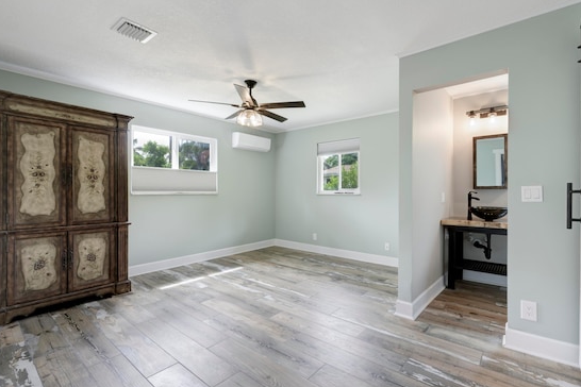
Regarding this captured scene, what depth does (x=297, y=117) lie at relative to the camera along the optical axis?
199 inches

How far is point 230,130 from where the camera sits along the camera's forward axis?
5.43 m

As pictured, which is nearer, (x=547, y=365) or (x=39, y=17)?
(x=547, y=365)

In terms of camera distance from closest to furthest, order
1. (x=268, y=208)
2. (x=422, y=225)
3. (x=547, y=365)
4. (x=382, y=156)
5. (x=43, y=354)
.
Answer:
(x=547, y=365)
(x=43, y=354)
(x=422, y=225)
(x=382, y=156)
(x=268, y=208)

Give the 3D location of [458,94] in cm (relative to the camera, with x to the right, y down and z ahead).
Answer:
(228, -135, 365)

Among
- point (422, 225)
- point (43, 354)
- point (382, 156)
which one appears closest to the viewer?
point (43, 354)

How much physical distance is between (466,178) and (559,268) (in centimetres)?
201

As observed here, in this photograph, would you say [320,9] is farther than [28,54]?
No

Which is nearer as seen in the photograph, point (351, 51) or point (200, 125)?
point (351, 51)

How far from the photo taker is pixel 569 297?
6.20 ft

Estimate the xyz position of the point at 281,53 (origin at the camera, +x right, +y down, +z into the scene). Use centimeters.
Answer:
(-8, -138, 279)

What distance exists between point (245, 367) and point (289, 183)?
4301mm

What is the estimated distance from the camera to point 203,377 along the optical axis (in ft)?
6.32

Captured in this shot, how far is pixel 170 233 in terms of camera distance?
15.1ft

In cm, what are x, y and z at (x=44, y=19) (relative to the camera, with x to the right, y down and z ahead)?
(-194, -138, 237)

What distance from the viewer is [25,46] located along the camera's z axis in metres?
2.82

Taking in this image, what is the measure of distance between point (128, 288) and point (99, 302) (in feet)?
1.06

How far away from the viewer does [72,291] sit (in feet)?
10.5

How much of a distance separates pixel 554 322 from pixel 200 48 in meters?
3.72

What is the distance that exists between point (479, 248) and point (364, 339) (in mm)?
2281

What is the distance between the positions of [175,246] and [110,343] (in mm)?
2339

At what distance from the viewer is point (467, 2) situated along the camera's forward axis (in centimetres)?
194

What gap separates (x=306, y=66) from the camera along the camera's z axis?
10.0 ft
